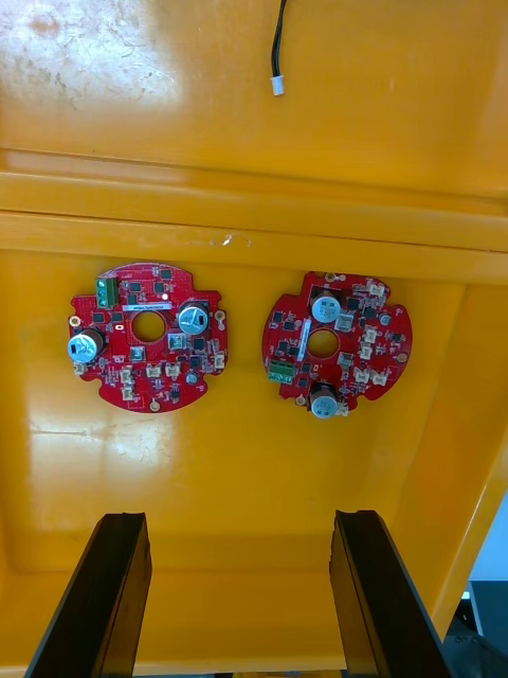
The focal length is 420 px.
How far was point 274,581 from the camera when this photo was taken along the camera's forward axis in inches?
13.35

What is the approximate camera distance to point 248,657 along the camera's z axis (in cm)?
29.1

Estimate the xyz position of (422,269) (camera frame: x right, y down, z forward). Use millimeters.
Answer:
(79, -26, 183)

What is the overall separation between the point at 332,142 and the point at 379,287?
84 mm

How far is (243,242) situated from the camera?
0.173 m

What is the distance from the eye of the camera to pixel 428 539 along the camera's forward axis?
287 mm

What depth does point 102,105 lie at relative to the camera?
206 mm

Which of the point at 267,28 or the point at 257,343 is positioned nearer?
the point at 267,28

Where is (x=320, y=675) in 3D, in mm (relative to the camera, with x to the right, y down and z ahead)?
(68, 308, 365)

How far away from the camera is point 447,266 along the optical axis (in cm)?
18.3

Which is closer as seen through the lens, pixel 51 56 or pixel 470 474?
pixel 51 56

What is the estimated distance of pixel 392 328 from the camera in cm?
25.0

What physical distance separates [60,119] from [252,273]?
5.00 inches

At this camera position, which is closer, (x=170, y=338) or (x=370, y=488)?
(x=170, y=338)

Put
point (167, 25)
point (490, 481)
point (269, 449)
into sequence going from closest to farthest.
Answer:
point (167, 25) < point (490, 481) < point (269, 449)

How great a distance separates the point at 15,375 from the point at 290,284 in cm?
18.0

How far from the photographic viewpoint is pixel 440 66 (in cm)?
21.0

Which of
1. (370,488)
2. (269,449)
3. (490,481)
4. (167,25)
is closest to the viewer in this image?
(167,25)

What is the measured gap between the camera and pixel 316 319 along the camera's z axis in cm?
23.6

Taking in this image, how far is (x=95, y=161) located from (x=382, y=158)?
0.502ft

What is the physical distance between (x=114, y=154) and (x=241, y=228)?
9.4 centimetres

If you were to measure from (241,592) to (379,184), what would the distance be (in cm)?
31.5

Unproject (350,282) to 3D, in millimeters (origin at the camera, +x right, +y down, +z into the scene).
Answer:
(62, -27, 242)
